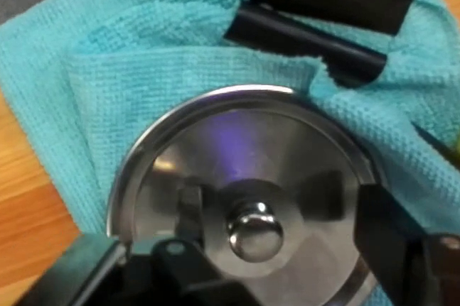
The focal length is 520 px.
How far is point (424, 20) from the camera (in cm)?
16.9
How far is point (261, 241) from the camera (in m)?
0.176
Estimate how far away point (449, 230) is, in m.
0.179
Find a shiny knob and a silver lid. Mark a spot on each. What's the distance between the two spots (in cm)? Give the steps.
Shiny knob: at (257, 235), depth ≈ 17.5 cm
Silver lid: at (304, 292), depth ≈ 18.9 cm
Difference in the image plane ≈ 2.9 cm
Depth difference = 18.9 − 17.5 = 1.4 cm
Distance = √(difference in the image plane² + depth difference²) = √(2.9² + 1.4²) = 3.2 cm
